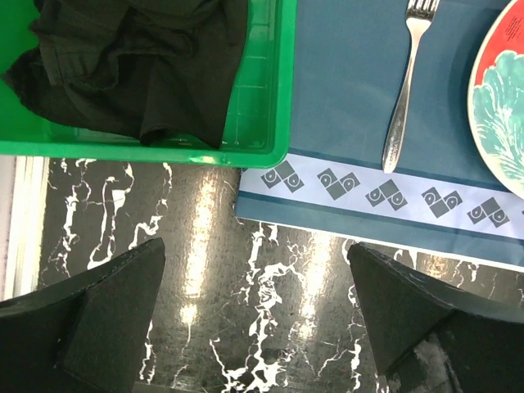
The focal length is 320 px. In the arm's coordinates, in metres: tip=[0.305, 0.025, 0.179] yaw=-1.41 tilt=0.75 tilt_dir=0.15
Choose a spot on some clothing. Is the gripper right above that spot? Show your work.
Clothing: pixel (142, 70)
Where the gripper would land: (258, 199)
Offset right in the picture ~ -0.108 m
Offset up in the picture ~ 0.120 m
Picture right, in the arm's axes = (cos(yaw), sin(yaw)) = (cos(-1.41), sin(-1.41)) = (0.160, -0.987)
Picture up, in the arm's axes = (-sin(yaw), cos(yaw)) = (0.987, 0.160)
Move = offset right * picture right + offset up * picture up = -0.108 * (0.160, -0.987) + 0.120 * (0.987, 0.160) = (0.101, 0.126) m
New position = tip + move = (0.305, 0.025) + (0.101, 0.126) = (0.406, 0.151) m
Distance to move = sqrt(0.101**2 + 0.126**2) = 0.161 m
Lined up (within 0.02 m)? 0.161 >= 0.02, so no
